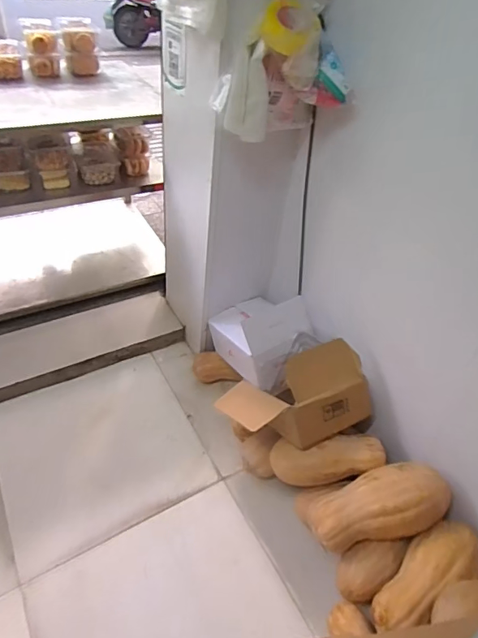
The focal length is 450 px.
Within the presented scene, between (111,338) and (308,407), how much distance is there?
87.9 centimetres

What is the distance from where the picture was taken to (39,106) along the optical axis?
148.8 cm

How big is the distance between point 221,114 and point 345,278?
0.620 meters

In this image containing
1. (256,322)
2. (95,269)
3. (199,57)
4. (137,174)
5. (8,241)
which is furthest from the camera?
(8,241)

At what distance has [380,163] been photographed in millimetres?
1199

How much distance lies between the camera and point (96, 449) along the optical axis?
152.6cm

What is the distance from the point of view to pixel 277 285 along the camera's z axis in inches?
65.36

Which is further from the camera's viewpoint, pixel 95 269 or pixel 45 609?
pixel 95 269

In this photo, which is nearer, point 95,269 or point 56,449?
point 56,449

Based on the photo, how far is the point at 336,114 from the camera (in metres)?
1.201

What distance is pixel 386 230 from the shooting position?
4.170 feet

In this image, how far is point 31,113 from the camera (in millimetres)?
1465

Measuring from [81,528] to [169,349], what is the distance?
2.312 ft

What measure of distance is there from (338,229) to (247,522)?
916 mm

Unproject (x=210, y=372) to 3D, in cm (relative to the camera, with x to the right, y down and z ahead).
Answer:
(-10.6, 19.7, 171.4)

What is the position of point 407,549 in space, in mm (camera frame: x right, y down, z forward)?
(442, 600, 1238)

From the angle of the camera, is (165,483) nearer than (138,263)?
Yes

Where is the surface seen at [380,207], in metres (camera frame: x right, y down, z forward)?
(0.399, -0.316, 1.255)

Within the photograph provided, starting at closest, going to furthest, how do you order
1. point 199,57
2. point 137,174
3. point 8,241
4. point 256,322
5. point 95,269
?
point 199,57
point 256,322
point 137,174
point 95,269
point 8,241

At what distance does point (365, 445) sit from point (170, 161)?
108.1 cm

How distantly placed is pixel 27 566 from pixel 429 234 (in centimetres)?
139.3

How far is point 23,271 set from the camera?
7.840 ft

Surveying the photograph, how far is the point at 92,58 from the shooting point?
172.2 cm
